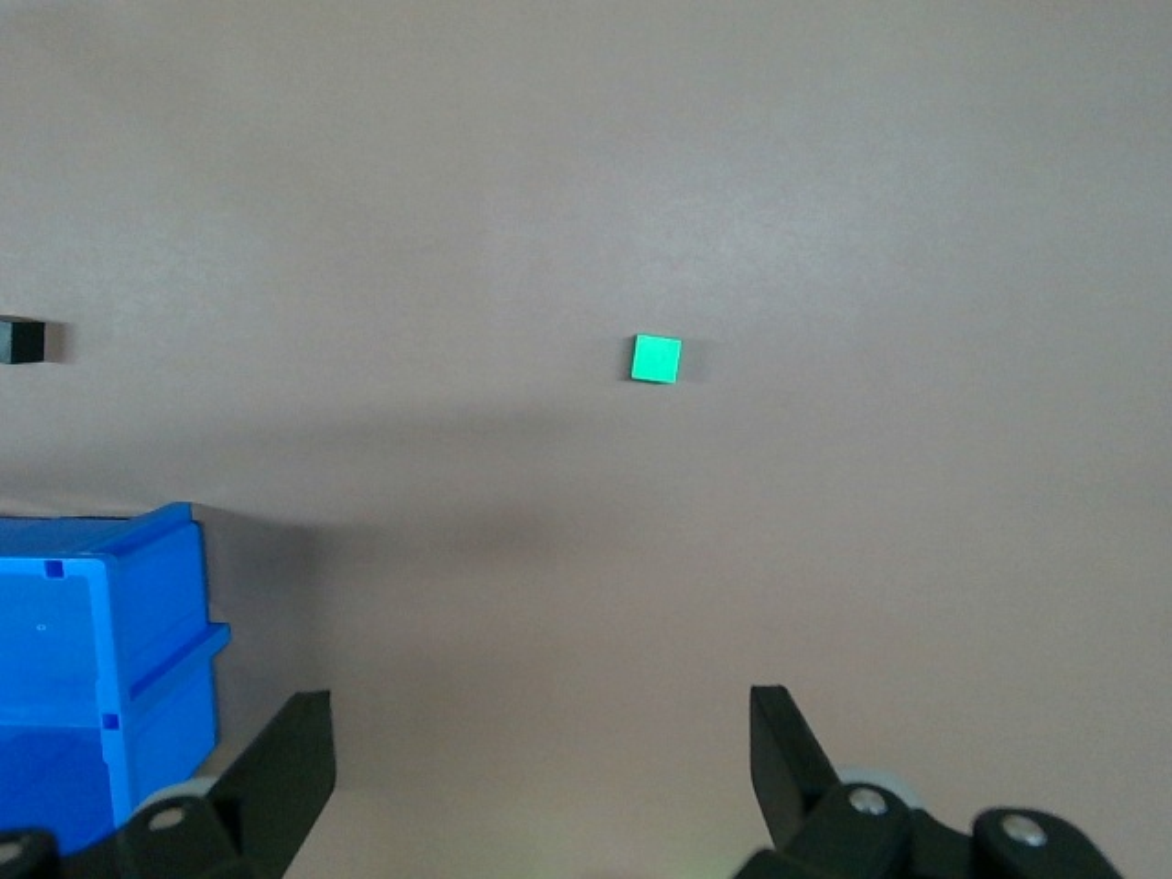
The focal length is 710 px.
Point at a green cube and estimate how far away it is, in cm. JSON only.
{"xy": [656, 361], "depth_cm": 56.6}
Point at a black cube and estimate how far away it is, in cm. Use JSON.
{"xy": [22, 339], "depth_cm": 58.3}
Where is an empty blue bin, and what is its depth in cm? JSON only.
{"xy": [110, 542], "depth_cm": 53.2}
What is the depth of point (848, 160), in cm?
55.9
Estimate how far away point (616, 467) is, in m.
0.61
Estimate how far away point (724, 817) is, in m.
0.67
